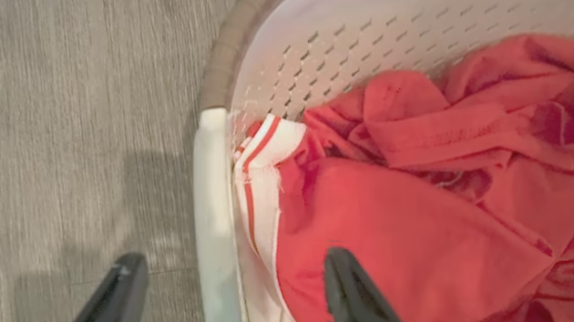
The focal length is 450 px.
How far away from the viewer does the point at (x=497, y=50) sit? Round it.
~10 inches
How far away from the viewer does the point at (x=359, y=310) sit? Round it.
~3 inches
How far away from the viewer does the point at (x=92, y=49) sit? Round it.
~12 inches
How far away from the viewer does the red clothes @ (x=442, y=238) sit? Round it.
~9 inches
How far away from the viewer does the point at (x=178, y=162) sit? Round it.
~12 inches
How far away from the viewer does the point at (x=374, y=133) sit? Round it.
~10 inches
